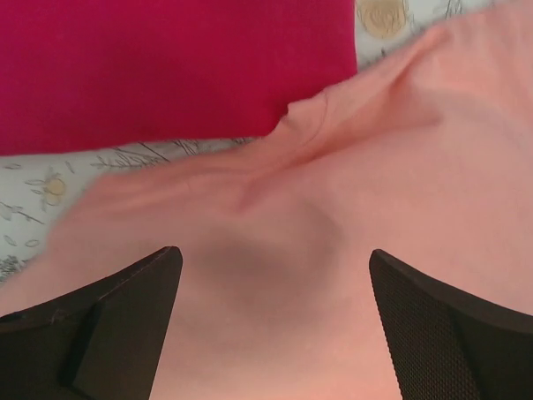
Query: Would the gripper have to move left or right to meet the pink cloth at column 99, row 74?
Result: left
Query: Would moving the gripper 5 centimetres in its pointing direction leave it still before the pink cloth at column 99, row 74?
Result: yes
